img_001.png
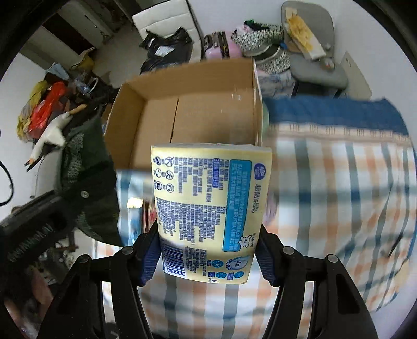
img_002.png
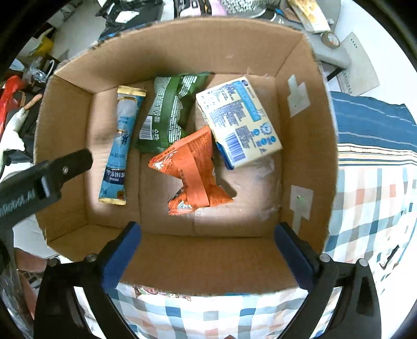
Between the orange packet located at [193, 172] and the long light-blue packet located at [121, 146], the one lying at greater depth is the long light-blue packet.
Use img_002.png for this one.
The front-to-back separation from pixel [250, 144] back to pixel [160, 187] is 5.7 cm.
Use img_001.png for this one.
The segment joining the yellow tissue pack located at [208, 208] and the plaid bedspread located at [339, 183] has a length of 32.2 cm.
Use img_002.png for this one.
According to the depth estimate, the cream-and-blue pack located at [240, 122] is 15.3 cm from the camera.
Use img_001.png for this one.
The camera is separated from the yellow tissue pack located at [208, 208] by 7.8 cm.
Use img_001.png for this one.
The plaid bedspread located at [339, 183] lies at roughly 25.0 cm from the camera.
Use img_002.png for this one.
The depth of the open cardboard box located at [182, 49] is 14.4 cm.
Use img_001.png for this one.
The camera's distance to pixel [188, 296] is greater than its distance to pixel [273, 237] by 18.7 cm.
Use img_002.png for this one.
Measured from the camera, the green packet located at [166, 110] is 15.8 cm away.
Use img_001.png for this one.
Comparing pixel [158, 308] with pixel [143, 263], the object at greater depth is pixel [158, 308].
